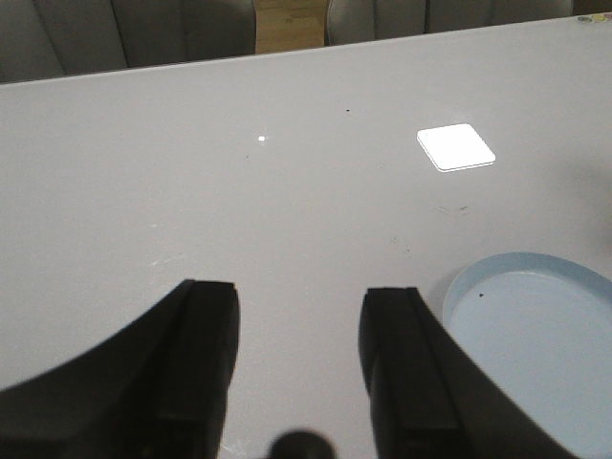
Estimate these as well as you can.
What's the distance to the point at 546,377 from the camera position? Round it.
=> It's about 38 cm away.
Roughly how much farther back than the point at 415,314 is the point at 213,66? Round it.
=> The point at 213,66 is farther by 64 cm.
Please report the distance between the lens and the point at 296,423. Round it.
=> 36 cm from the camera.
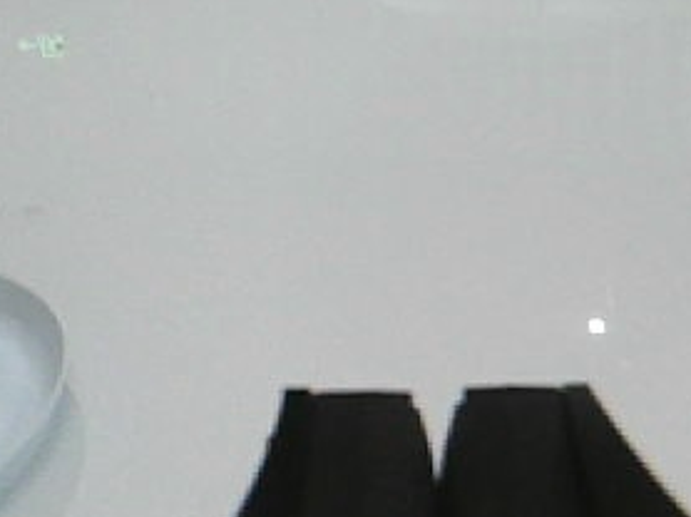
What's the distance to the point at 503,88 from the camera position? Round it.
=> It's about 68 cm away.
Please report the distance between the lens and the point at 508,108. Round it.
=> 65 cm from the camera.
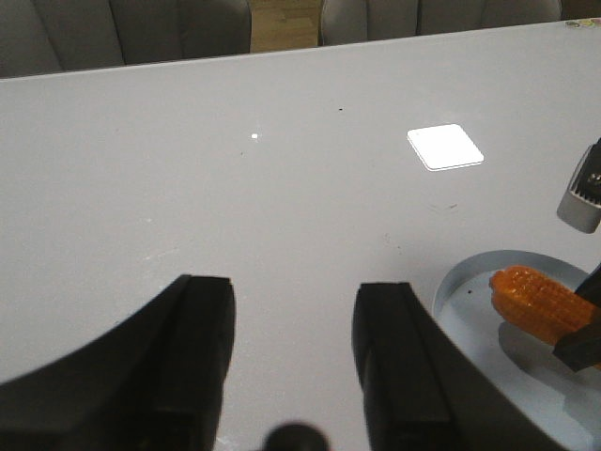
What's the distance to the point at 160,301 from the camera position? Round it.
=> It's about 10 cm away.
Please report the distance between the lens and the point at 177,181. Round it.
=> 55 cm from the camera.
